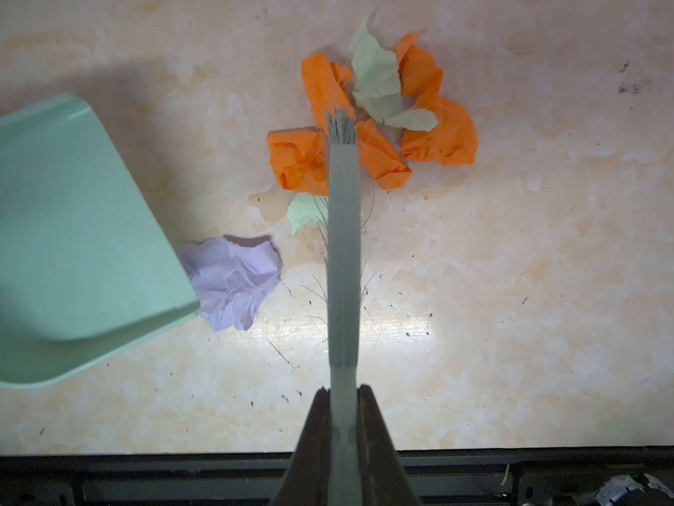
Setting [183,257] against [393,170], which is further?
[183,257]

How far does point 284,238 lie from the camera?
0.800ft

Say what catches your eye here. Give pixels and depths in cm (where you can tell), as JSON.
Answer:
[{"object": "paper scraps", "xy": [370, 131], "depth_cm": 21.5}, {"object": "brush", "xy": [343, 246]}]

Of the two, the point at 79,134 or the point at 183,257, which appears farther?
the point at 183,257

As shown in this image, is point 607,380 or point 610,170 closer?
point 610,170

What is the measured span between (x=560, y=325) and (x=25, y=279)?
16.38 inches

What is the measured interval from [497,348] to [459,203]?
126mm

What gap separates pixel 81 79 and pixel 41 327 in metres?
0.184

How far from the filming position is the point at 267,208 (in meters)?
0.240

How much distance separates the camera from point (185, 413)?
0.275 m

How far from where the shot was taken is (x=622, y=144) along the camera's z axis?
0.720ft

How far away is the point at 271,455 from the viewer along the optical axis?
278 millimetres

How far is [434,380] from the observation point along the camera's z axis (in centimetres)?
25.8

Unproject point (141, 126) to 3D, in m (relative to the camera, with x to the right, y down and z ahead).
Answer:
(-0.161, -0.098, 0.234)

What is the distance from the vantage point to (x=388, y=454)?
2.65 inches

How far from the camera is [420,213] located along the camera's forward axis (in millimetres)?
236

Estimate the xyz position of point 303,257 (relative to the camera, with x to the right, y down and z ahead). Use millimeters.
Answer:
(-29, 3, 246)

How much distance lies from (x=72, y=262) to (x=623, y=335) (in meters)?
0.443
